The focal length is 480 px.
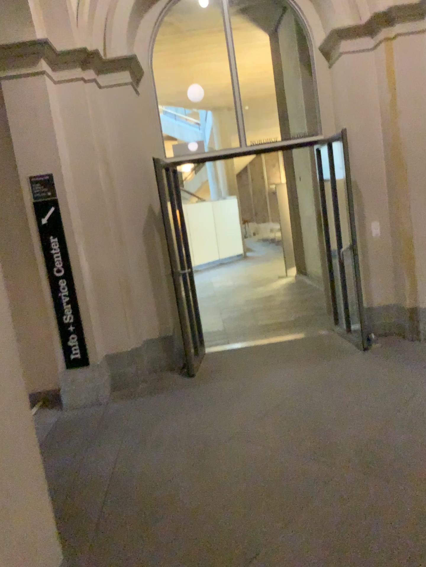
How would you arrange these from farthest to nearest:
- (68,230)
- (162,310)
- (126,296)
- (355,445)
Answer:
(162,310), (126,296), (68,230), (355,445)

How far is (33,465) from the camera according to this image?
5.58ft

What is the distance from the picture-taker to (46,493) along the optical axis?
6.52ft

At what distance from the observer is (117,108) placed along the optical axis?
4.58 metres

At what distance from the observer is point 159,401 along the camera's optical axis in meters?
4.24

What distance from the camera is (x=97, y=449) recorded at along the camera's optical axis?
136 inches

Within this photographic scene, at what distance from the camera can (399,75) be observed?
14.8ft

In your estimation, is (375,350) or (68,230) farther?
(375,350)

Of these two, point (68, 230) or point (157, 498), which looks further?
point (68, 230)

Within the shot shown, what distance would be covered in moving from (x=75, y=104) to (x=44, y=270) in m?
1.51

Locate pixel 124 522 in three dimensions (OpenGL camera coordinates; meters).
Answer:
(-0.47, -1.31, -2.54)

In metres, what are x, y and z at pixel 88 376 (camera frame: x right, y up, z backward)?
(-1.11, -0.89, -4.27)

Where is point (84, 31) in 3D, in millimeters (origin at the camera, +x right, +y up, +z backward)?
(-1154, 2229, -4297)

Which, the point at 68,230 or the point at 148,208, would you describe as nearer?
the point at 68,230

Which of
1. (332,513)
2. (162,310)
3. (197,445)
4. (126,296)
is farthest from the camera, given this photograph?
(162,310)

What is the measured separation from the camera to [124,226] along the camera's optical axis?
463 centimetres

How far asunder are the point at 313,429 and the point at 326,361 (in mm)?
1470

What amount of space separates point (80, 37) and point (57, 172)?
4.21 ft

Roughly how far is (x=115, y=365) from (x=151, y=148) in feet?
7.35

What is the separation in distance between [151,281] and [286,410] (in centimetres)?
193

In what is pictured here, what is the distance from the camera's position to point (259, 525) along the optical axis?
2385mm

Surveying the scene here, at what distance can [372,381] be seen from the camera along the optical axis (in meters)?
4.05

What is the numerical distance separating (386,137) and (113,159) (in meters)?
2.67
